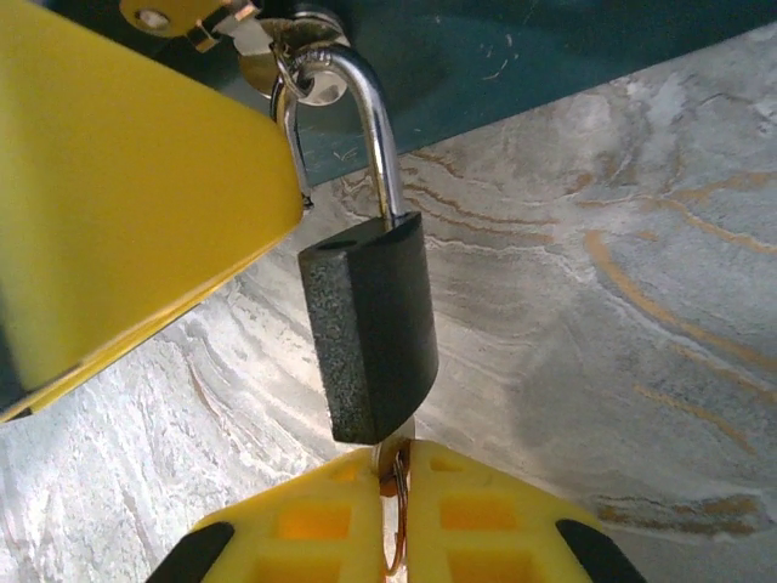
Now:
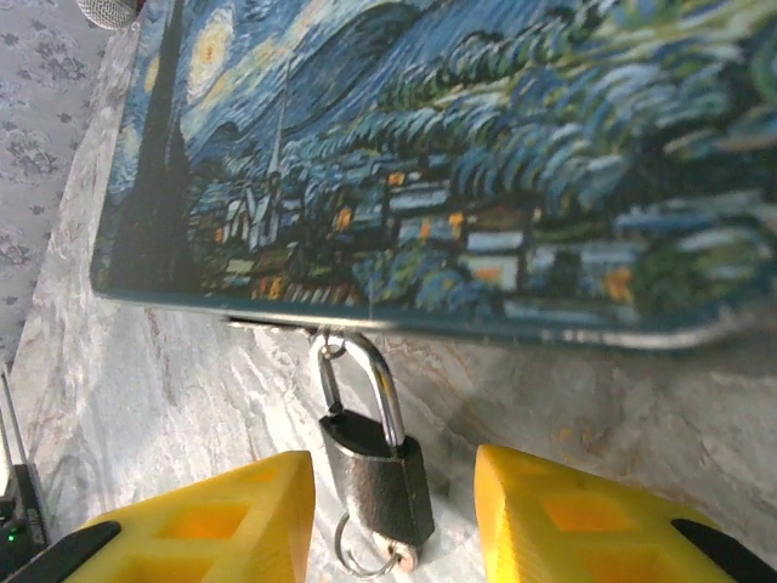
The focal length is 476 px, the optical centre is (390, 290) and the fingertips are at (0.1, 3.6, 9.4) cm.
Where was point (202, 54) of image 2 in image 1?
out of view
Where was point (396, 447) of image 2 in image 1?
[392, 220]
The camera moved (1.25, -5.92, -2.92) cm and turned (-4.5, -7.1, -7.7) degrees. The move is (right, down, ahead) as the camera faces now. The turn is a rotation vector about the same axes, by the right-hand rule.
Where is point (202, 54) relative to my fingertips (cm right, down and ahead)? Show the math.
In image 1: out of view, so can't triangulate
Depth ≈ 11.6 cm
Right of the camera = (x - centre x) × depth / focal length = (202 - 390) × 11.6 / 476 = -4.6 cm
Down from the camera = (y - centre y) × depth / focal length = (54 - 290) × 11.6 / 476 = -5.8 cm
From the fingertips = (right, down, depth) - fingertips = (-4.6, -5.8, 11.6) - (0.1, 3.6, 9.4) = (-4.7, -9.4, 2.2) cm
Would the fingertips close on that exact spot? no
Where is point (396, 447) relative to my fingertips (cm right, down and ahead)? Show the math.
In image 1: (392, 220)
Lens distortion: small
Without the rotation = (392, 220) rotated by (4.5, 7.1, 7.7) degrees = (464, 185)
Disparity in y = 185 - 447 = -262 px
Pixels from centre = 185 - 290 = -105 px
Depth = (focal length × move down - pixels from centre × move ahead) / disparity = (476 × (-5.92) - (-105) × (-2.92)) / (-262) = (-2817.92 - 306.6) / (-262) = -3124.52 / (-262) = 11.9 cm
Right of the camera = (x - centre x) × depth / focal length = (396 - 390) × 11.9 / 476 = 0.2 cm
Down from the camera = (y - centre y) × depth / focal length = (447 - 290) × 11.9 / 476 = 3.9 cm
From the fingertips = (right, down, depth) - fingertips = (0.2, 3.9, 11.9) - (0.1, 3.6, 9.4) = (0.1, 0.3, 2.5) cm
Would the fingertips close on that exact spot? no
